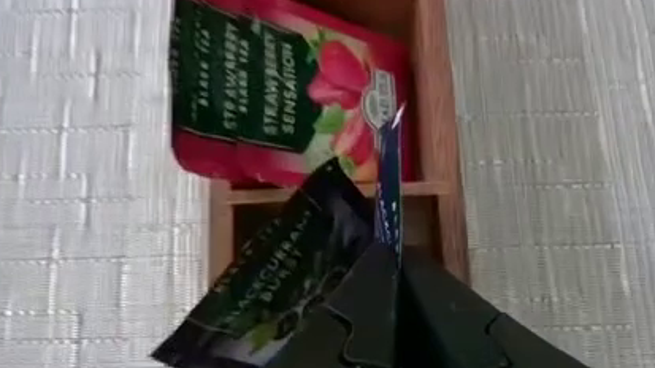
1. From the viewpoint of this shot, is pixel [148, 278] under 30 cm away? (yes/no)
Yes
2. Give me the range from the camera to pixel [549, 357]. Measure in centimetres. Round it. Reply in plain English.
The camera is separated from pixel [549, 357] by 6 cm.
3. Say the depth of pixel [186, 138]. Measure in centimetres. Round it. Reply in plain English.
Pixel [186, 138] lies at roughly 15 cm from the camera.
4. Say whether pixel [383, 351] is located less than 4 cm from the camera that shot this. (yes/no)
No
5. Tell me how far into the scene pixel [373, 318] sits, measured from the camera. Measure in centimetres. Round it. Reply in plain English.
Along the camera's viewing axis, pixel [373, 318] is 7 cm out.
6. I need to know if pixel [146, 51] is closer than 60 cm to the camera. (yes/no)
Yes
